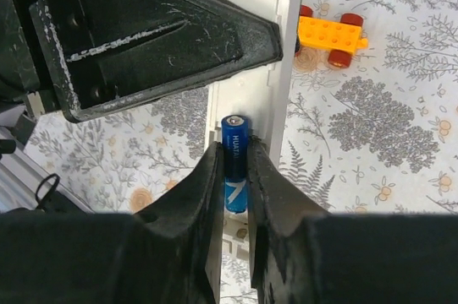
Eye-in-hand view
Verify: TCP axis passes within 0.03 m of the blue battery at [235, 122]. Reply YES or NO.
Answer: YES
